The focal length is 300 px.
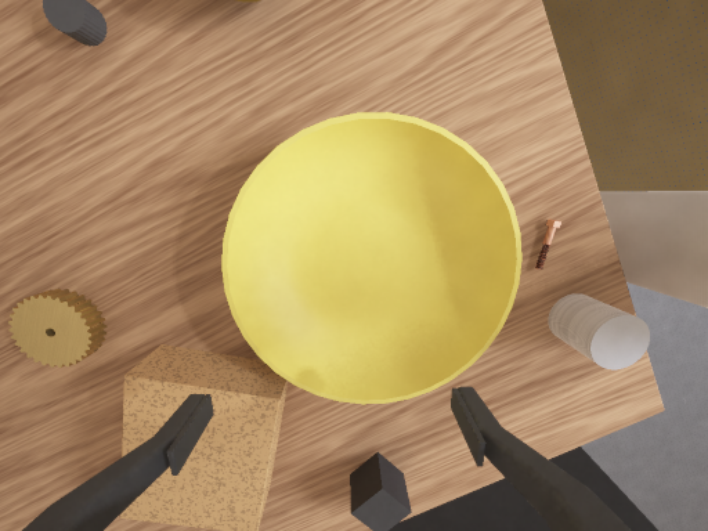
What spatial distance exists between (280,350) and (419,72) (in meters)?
0.193

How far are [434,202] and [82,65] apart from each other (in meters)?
0.226

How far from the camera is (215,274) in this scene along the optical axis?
209mm

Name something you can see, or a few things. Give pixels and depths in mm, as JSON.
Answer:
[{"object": "bowl", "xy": [371, 257], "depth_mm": 206}, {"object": "bolt", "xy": [546, 242], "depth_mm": 205}, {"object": "block", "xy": [379, 494], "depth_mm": 218}, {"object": "cylinder", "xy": [599, 331], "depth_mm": 184}, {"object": "gear", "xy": [57, 328], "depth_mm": 201}, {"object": "box", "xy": [226, 445], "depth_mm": 195}]

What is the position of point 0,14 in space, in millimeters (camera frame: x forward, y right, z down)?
(171, -200, -142)

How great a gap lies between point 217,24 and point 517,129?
192 millimetres

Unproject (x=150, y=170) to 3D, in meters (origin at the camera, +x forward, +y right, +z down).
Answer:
(0.192, -0.130, -0.060)

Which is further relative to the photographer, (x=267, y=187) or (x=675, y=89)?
(x=675, y=89)

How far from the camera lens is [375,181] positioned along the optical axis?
191 mm

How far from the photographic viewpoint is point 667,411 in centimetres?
118.1

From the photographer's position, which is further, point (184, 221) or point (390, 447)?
point (390, 447)

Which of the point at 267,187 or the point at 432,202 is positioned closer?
the point at 267,187

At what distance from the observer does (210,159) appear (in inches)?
7.55

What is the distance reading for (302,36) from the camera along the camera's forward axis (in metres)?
0.177

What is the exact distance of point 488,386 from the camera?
23.7 cm

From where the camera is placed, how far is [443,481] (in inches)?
10.14

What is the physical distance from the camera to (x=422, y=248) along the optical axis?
0.205 m

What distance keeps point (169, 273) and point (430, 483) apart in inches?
10.58
